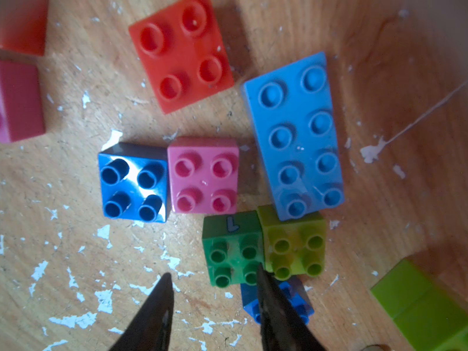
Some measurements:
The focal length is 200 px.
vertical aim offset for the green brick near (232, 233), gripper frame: up by 16 mm
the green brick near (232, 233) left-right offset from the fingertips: right by 7 mm
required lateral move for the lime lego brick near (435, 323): right
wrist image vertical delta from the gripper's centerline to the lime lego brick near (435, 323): down by 24 mm
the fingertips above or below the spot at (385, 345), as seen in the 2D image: above
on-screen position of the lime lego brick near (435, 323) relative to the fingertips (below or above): below
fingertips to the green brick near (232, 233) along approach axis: 15 mm
